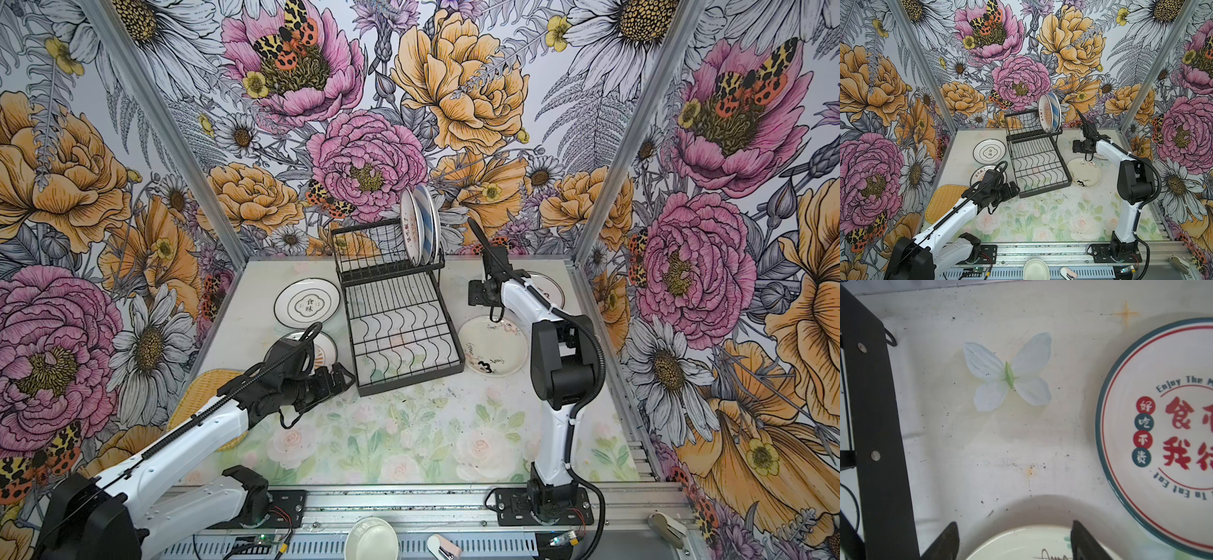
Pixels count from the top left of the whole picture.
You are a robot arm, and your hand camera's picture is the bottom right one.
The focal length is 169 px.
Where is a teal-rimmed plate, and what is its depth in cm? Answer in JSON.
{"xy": [1185, 436], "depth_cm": 16.7}
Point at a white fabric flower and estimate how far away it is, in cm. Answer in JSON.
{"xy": [1007, 374], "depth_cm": 19.6}
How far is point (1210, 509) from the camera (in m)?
0.16
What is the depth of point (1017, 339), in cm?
20.0
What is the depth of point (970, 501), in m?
0.18
